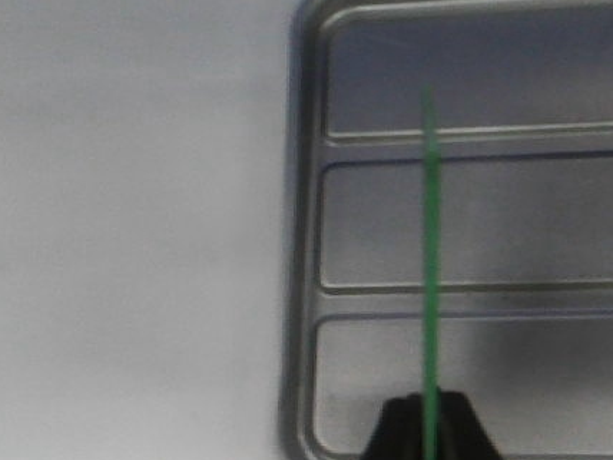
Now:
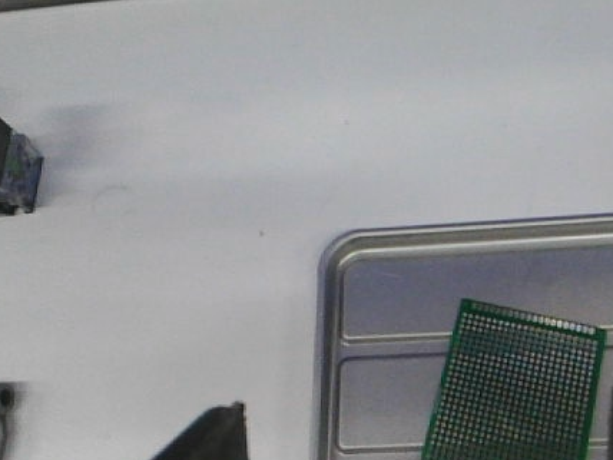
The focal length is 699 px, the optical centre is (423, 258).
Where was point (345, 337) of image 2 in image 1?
[331, 134]
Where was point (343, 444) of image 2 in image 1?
[326, 282]
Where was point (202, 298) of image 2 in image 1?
[129, 76]
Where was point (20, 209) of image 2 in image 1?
out of view
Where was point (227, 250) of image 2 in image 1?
[161, 6]
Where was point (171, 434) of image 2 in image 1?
[92, 263]
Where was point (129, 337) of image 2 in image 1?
[31, 129]
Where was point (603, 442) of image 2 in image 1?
out of view
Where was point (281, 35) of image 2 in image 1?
out of view
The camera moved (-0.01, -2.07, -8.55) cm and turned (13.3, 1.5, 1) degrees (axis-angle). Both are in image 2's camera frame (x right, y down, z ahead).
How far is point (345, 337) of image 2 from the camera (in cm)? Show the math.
In image 1: (331, 134)
Lens distortion: small
Corrected for the turn = (331, 134) rotated by (-13.3, -1.5, -1) degrees = (313, 299)
Shift in y = 299 - 337 = -38 px
Pixels from centre = 299 - 258 = 41 px
Depth = (focal length × move down - pixels from centre × move ahead) / shift = (699 × (-2.07) - 41 × (-8.55)) / (-38) = (-1446.93 - (-350.55)) / (-38) = -1096.38 / (-38) = 28.9 cm
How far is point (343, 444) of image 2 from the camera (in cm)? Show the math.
In image 1: (326, 282)
Lens distortion: small
Corrected for the turn = (326, 282) rotated by (-13.3, -1.5, -1) degrees = (305, 451)
Shift in x = 305 - 343 = -38 px
Pixels from centre = 305 - 423 = -118 px
Depth = (focal length × move right - pixels from centre × move ahead) / shift = (699 × (-0.01) - (-118) × (-8.55)) / (-38) = (-6.99 - 1008.9) / (-38) = -1015.89 / (-38) = 26.7 cm
